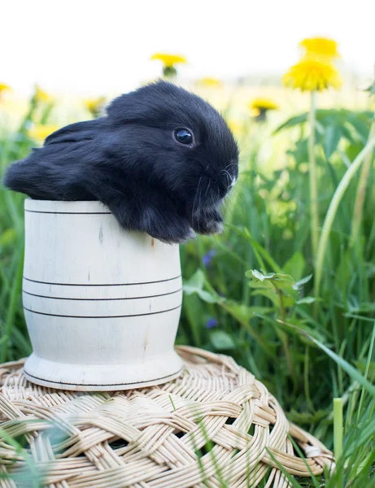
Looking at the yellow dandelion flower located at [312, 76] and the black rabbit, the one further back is the yellow dandelion flower.
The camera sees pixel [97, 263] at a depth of 48 cm.
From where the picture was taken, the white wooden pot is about 48 cm away.
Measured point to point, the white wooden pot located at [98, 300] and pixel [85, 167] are 7 cm apart.
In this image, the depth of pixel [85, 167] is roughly 47 cm.
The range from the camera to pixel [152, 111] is 48 cm.
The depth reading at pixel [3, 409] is 46 cm.
